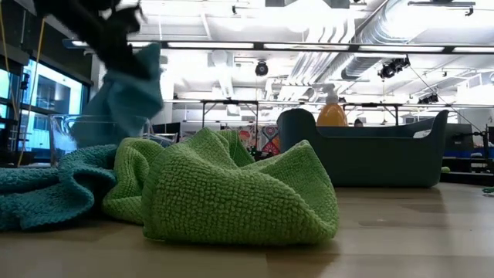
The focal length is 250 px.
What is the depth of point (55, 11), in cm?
46.1
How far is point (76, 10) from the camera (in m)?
0.465
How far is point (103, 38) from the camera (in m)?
0.426
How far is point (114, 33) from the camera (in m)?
0.433
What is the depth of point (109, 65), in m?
0.588
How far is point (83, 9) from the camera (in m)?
0.473
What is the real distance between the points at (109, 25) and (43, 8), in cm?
13.4
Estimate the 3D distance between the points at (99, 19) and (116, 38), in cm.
10.0
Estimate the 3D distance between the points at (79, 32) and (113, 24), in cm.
9.1
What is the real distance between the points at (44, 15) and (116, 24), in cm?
15.6
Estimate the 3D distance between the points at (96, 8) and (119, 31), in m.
0.146
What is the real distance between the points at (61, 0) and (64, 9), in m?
0.016
